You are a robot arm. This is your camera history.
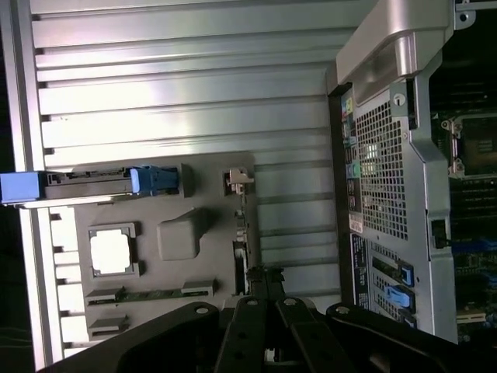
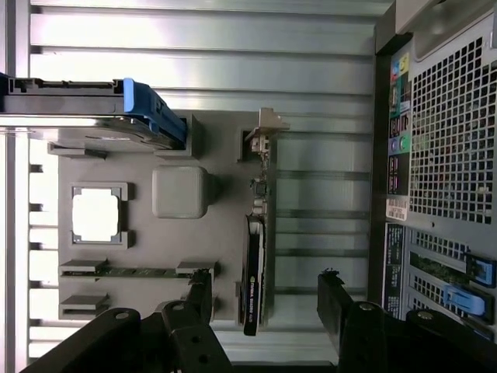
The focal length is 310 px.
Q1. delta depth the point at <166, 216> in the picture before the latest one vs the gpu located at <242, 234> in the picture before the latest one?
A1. 6.9 centimeters

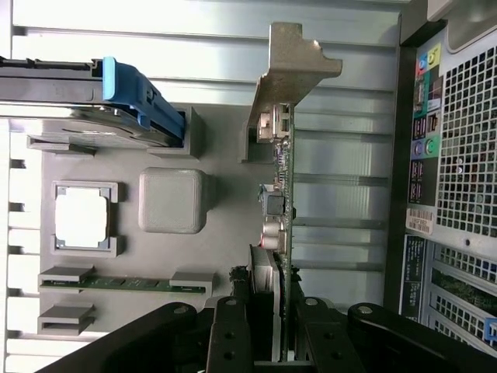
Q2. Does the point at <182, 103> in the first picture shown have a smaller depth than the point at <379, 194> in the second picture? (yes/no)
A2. no

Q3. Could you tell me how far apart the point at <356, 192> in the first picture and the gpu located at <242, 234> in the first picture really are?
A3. 13.4 centimeters

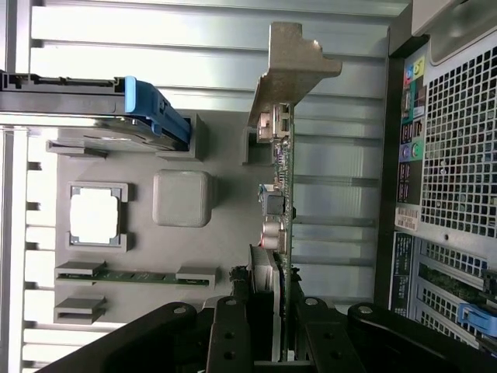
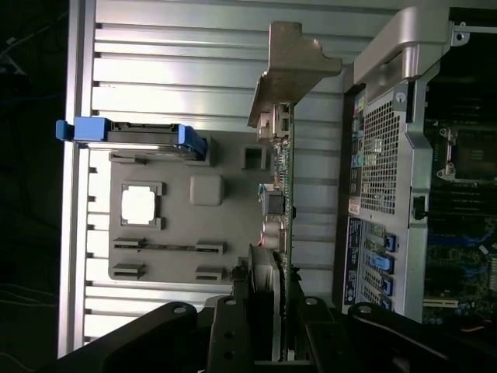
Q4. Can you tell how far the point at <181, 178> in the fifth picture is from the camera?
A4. 41.8 centimeters

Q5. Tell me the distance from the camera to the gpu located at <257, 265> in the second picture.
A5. 23.0 centimeters

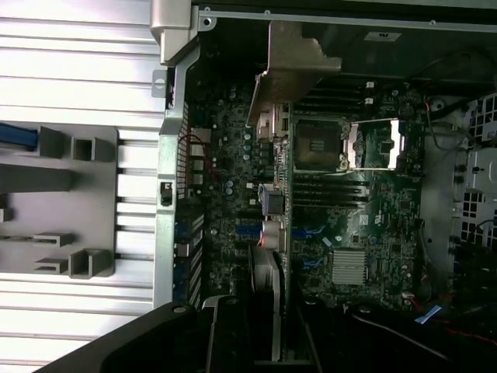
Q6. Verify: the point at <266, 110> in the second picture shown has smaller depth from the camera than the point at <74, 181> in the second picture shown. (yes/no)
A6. yes

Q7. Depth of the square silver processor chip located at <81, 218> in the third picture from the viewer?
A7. 25.8 centimeters

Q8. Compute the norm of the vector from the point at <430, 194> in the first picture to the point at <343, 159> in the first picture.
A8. 15.5 centimeters

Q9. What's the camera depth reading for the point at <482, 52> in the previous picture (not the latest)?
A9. 29.7 centimeters

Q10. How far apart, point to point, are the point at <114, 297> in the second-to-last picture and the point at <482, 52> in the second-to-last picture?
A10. 52.7 centimeters

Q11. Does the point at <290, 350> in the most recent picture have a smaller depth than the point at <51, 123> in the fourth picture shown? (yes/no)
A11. yes

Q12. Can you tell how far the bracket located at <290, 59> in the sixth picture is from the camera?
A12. 9.6 centimeters

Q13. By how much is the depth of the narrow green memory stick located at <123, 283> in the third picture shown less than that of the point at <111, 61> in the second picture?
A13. 4.6 centimeters

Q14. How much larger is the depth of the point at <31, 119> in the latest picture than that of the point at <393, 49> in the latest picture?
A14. 11.2 centimeters

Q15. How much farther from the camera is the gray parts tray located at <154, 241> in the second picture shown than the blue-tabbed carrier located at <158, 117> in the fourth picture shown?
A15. 14.3 centimeters

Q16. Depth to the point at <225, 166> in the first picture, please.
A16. 36.7 centimeters

